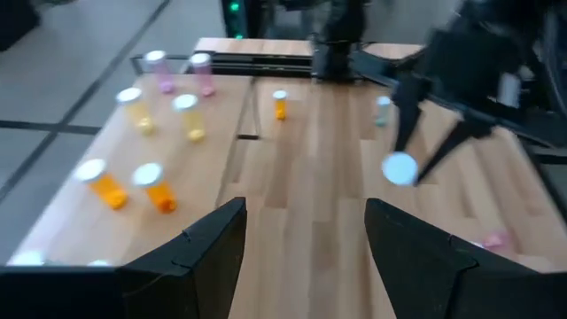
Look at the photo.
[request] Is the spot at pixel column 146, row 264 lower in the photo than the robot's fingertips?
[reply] yes
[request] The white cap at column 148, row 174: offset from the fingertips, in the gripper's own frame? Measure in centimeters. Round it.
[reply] left 14 cm; down 5 cm; forward 16 cm
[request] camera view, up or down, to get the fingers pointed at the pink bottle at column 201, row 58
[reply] up
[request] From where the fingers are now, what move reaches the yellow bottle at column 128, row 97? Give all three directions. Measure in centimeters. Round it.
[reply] left 21 cm; up 1 cm; forward 26 cm
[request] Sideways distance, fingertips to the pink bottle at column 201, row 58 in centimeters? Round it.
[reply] left 13 cm
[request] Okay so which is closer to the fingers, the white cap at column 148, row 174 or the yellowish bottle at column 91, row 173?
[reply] the white cap
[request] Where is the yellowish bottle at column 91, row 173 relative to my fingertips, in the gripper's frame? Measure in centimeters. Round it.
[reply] left 20 cm; down 5 cm; forward 16 cm
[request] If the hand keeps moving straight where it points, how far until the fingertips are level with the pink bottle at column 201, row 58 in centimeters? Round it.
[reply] 34 cm
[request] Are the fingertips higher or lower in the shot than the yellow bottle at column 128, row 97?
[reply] lower
